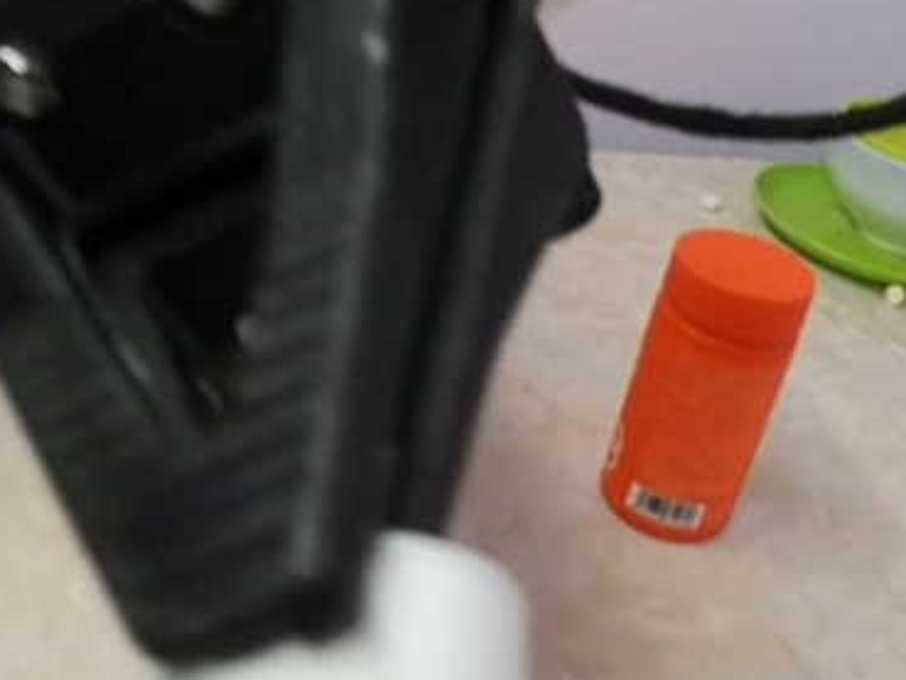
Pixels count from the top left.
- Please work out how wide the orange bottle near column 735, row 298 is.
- 5.0 cm
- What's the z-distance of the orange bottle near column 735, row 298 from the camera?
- 40.7 cm
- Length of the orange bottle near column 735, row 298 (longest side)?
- 11.5 cm
